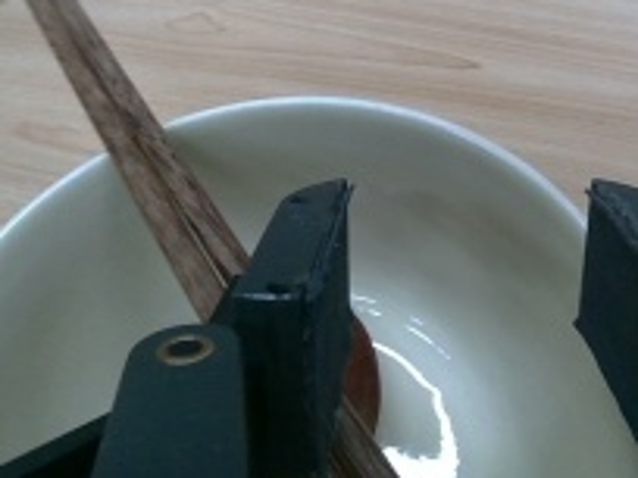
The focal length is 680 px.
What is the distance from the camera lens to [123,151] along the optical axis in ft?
0.434

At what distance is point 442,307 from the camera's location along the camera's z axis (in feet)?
0.519

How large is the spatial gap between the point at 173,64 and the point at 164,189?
14.6cm

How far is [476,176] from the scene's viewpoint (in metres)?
0.132

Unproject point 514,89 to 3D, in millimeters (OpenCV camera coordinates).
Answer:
(66, -51, 221)

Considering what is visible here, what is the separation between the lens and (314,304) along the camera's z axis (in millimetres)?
74

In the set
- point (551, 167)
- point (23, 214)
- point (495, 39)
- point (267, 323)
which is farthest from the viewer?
point (495, 39)

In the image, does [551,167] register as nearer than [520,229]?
No

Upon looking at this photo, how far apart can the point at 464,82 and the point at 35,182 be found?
5.49 inches

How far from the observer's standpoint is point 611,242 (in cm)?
8.5

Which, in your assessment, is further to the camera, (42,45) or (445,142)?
(42,45)

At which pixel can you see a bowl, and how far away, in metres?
(220,151), 0.141 metres

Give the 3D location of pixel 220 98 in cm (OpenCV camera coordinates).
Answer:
(-3.2, -4.7, 22.9)

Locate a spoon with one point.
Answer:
(354, 385)

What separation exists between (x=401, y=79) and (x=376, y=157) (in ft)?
0.313

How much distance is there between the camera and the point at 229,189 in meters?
0.147

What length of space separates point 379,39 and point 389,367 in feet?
0.409

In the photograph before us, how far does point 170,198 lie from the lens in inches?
4.02

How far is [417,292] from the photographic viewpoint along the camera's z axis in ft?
0.527
